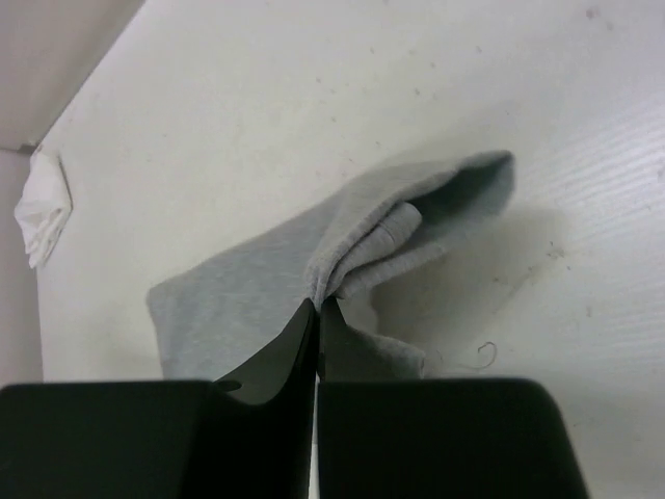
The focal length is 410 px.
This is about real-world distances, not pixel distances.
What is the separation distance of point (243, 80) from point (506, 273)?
0.997 ft

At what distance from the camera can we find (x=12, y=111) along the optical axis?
73.1 cm

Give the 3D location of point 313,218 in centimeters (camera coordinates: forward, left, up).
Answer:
(33.1, 1.7, 2.8)

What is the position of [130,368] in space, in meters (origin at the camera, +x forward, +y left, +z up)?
(0.510, 0.256, -0.145)

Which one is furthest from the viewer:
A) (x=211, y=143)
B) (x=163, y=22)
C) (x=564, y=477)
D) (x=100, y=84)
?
(x=100, y=84)

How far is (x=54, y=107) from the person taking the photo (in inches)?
28.95

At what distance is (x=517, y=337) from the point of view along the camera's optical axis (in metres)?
0.234

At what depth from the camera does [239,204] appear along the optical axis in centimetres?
39.0

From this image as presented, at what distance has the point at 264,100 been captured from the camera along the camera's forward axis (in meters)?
0.376

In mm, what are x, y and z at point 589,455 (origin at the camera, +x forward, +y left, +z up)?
(210, -133, -105)

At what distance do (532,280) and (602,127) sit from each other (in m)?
0.088

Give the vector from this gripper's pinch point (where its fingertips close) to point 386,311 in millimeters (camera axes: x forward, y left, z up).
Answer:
(139, -41, -22)

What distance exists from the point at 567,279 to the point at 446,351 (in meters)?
0.084

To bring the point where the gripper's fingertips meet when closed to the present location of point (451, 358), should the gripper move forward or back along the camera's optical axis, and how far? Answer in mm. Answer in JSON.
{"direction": "forward", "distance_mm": 108}

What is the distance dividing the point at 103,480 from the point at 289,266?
0.312 meters

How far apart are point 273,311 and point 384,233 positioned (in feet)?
0.663

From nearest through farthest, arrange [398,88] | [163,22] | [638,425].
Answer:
[638,425] < [398,88] < [163,22]

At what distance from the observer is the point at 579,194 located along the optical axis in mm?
218

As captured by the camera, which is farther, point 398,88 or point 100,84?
point 100,84

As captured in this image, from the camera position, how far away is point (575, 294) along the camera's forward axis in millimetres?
217

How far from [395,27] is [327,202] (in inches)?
5.34

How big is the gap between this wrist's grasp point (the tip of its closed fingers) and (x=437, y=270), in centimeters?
13.7

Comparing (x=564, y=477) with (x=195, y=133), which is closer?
(x=564, y=477)

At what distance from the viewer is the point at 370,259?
0.536 ft

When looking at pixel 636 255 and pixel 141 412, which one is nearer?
pixel 141 412

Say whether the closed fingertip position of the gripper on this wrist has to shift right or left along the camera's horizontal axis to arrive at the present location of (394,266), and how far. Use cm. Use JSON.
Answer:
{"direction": "right", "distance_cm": 3.1}

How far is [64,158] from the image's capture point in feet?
2.212
